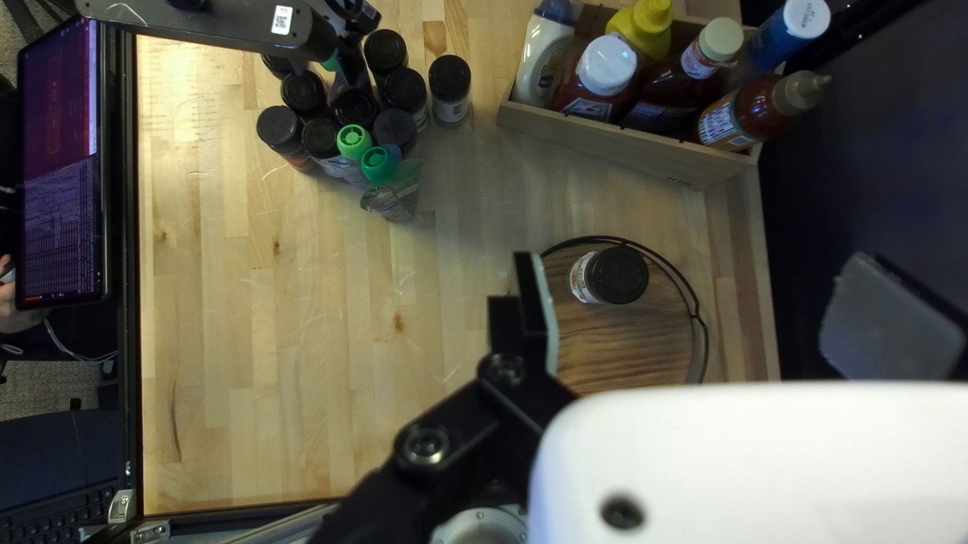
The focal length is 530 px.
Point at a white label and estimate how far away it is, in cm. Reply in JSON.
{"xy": [593, 110], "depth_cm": 57.4}
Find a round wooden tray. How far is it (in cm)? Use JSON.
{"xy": [626, 340], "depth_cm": 62.0}
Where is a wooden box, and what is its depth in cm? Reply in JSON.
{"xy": [683, 163], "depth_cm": 59.2}
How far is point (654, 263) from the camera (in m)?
0.63
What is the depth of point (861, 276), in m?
0.14
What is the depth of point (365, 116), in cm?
54.6
